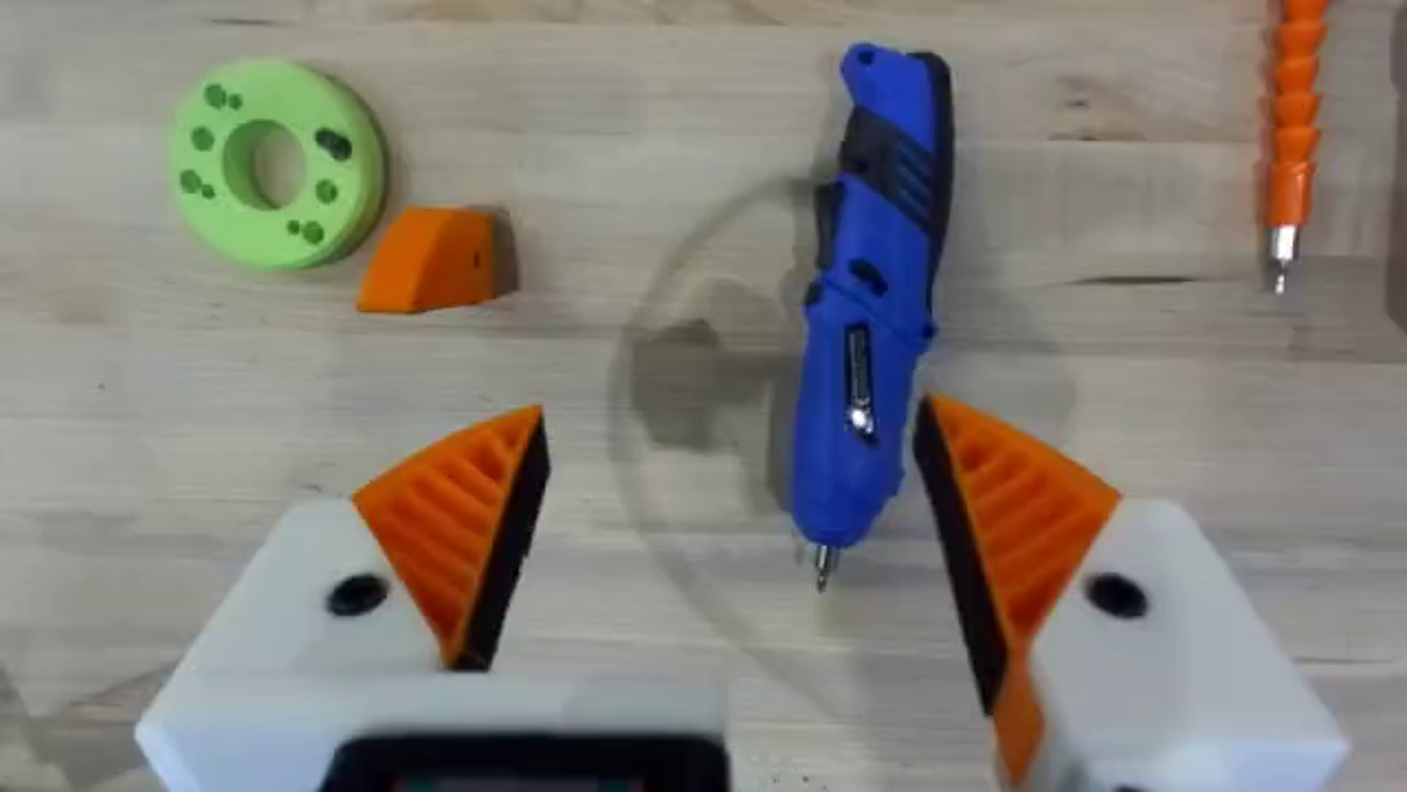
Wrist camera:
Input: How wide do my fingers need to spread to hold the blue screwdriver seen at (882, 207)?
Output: 5.3 cm
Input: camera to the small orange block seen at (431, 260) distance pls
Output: 29.6 cm
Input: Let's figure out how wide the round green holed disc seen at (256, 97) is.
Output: 9.1 cm
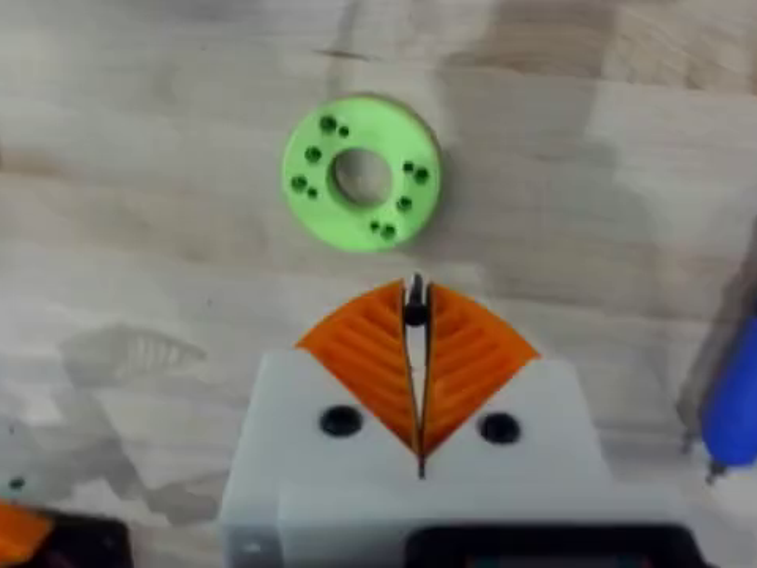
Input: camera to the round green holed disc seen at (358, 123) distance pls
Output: 30.8 cm
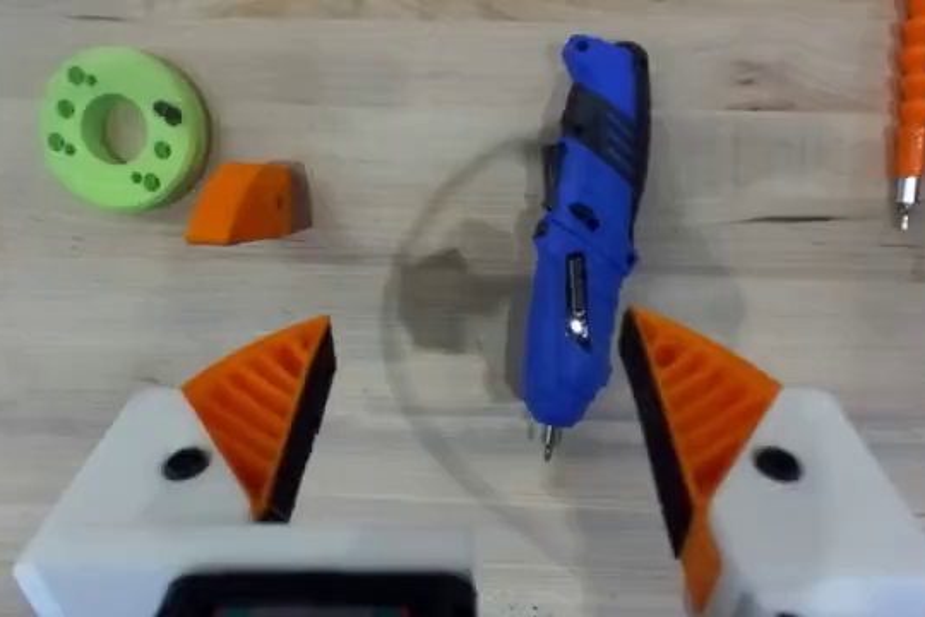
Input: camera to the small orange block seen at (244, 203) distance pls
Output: 29.5 cm
